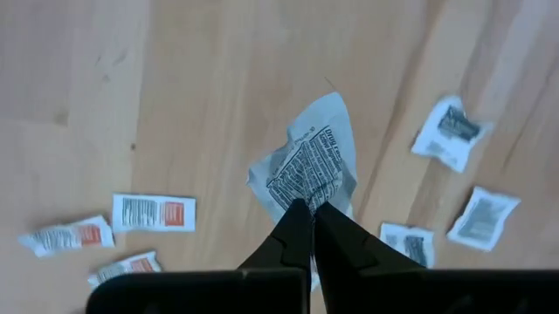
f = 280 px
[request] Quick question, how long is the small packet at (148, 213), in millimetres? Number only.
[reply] 64
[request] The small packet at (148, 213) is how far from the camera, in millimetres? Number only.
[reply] 224
